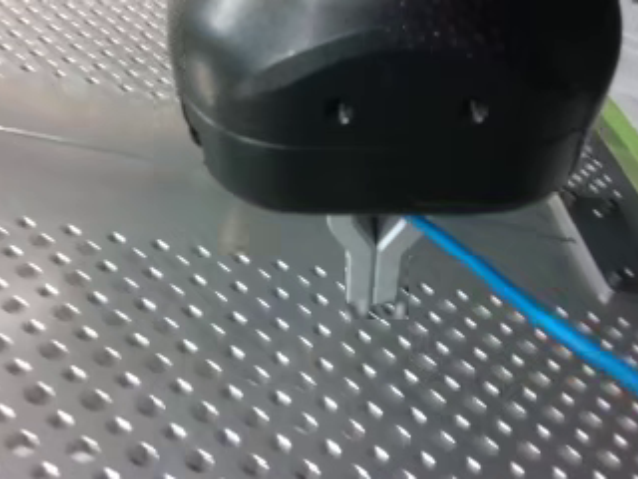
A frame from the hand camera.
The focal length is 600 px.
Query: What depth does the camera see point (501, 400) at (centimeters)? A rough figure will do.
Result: The depth is 28 centimeters.
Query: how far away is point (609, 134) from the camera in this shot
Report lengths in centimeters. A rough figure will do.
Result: Its depth is about 54 centimeters.
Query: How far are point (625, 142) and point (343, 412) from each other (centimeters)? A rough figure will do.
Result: Approximately 42 centimeters.
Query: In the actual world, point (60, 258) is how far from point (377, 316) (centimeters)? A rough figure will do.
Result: They're about 15 centimeters apart.
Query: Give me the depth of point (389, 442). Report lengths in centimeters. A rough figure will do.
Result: The camera is 25 centimeters from point (389, 442).
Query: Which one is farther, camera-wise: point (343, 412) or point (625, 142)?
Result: Point (625, 142), by depth.
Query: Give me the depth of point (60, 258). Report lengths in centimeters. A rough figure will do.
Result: About 28 centimeters from the camera.
